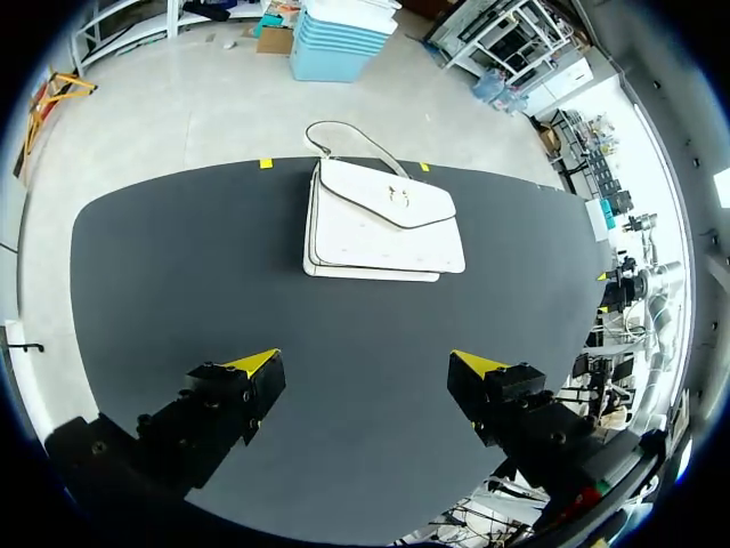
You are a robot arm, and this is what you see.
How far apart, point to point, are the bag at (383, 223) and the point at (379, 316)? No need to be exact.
Estimated: 12 centimeters.
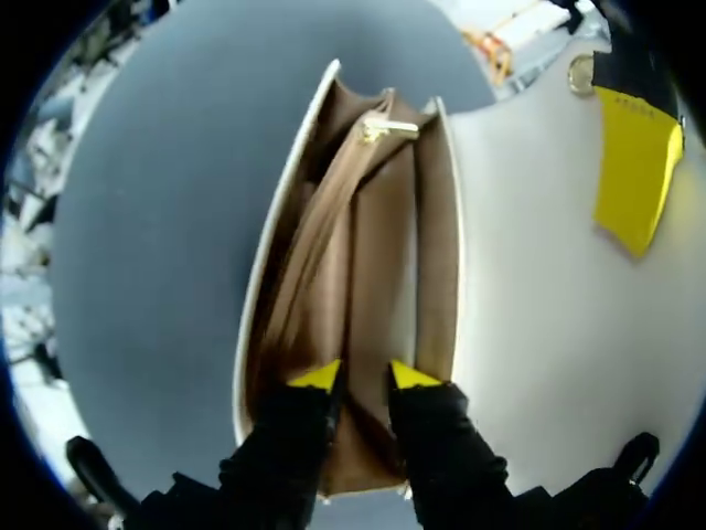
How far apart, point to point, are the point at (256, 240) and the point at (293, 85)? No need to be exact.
Estimated: 17 centimeters.
